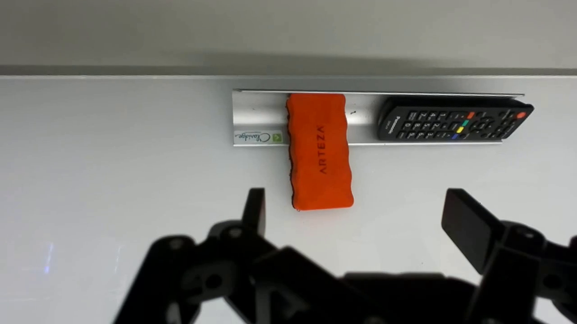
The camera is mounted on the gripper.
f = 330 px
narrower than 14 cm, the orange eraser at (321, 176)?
yes
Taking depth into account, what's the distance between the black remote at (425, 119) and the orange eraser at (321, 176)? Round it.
13 cm
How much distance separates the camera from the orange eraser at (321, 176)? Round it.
30 cm
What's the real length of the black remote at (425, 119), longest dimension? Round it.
16 cm
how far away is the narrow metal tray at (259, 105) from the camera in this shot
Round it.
34 cm
